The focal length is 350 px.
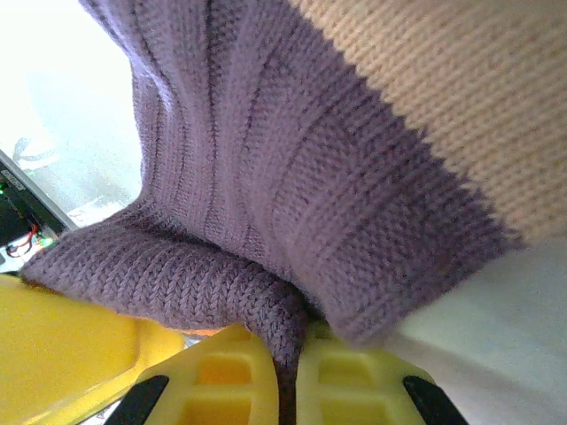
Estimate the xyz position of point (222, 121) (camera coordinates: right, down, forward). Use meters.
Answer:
(-0.012, -0.018, 0.069)

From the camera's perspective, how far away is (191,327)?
0.083 metres

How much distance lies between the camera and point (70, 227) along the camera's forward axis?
30.7 cm

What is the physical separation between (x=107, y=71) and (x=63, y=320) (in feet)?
0.242

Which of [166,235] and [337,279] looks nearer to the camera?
[337,279]

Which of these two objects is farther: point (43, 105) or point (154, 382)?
point (43, 105)

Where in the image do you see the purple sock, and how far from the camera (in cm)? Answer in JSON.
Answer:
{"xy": [221, 177], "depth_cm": 7.7}

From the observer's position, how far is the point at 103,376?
89mm

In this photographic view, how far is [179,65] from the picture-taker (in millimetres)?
66

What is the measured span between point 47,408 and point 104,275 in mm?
33

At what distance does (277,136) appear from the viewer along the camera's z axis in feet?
0.197

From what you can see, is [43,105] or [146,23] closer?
[146,23]

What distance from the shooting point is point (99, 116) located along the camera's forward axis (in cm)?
12.8

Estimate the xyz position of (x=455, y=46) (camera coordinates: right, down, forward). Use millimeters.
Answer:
(21, -20, 41)

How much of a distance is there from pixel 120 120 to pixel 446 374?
120 mm

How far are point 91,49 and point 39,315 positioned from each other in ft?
0.258

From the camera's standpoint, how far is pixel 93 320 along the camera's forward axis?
87 mm

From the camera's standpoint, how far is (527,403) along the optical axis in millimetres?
65
